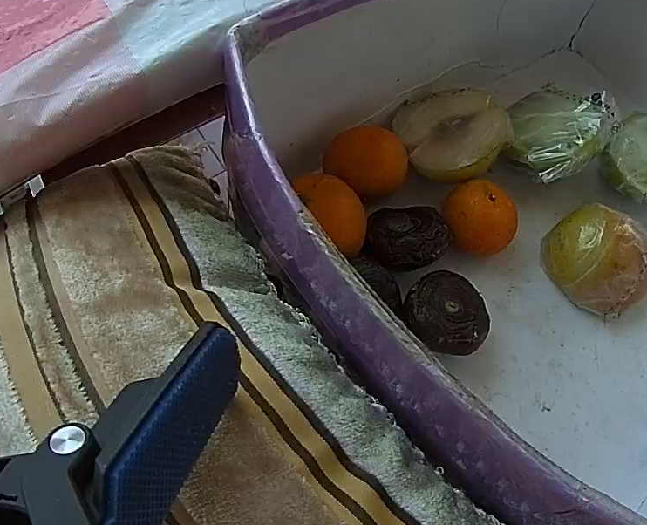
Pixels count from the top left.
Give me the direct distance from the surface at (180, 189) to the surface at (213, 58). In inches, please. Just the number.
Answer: 1.8
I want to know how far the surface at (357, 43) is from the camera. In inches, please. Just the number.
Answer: 8.5
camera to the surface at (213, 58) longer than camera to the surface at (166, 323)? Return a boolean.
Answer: True
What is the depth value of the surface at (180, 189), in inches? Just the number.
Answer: 7.1
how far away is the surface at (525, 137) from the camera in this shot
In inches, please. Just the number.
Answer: 10.5
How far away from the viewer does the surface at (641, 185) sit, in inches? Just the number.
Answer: 10.4
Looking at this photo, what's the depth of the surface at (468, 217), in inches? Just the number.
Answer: 9.6
